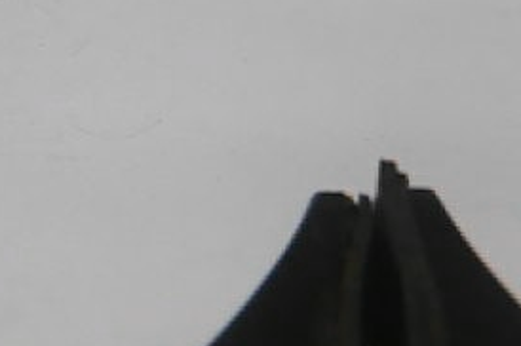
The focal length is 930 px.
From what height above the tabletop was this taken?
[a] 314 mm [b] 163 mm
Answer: [a] 314 mm
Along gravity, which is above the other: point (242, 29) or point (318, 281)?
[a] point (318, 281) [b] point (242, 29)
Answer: [a] point (318, 281)
